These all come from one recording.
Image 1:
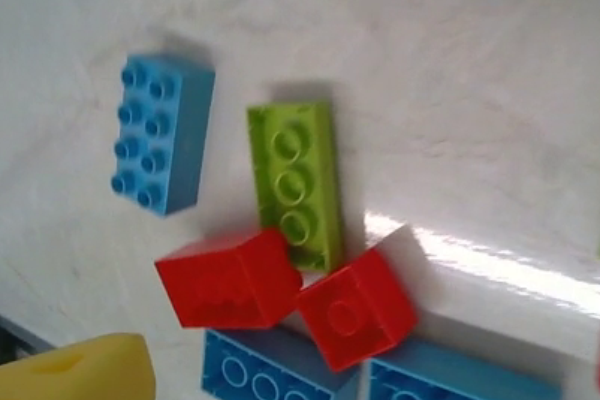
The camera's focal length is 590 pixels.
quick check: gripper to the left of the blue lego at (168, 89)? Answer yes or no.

No

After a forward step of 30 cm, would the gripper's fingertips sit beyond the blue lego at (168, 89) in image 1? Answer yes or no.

Yes

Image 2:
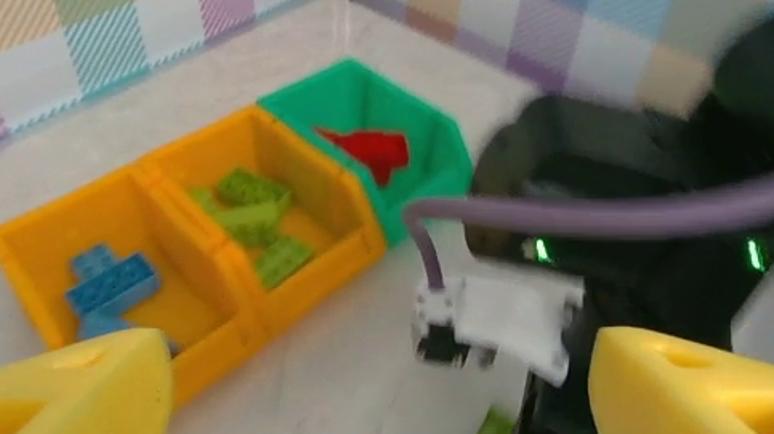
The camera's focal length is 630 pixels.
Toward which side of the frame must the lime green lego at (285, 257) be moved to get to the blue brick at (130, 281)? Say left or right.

Left

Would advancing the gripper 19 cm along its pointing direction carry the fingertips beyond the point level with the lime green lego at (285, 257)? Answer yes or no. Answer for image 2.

No

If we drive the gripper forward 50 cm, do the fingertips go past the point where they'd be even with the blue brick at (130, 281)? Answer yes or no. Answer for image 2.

Yes

